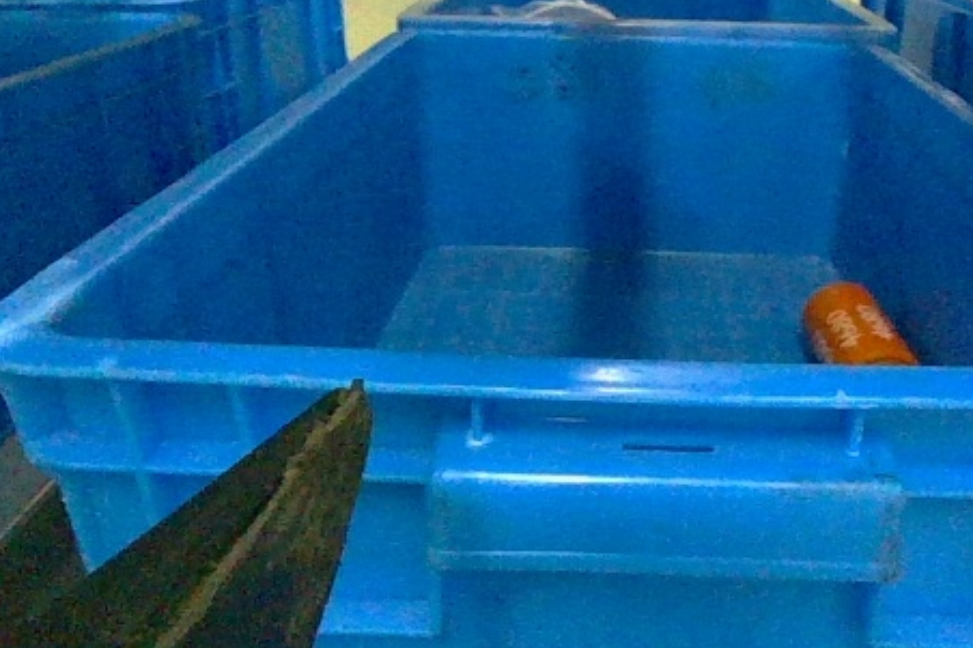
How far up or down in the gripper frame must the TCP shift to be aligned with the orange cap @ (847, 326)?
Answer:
down 0.20 m
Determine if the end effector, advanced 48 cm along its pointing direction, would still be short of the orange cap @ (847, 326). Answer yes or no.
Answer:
no
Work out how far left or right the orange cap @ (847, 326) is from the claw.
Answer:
right 0.11 m
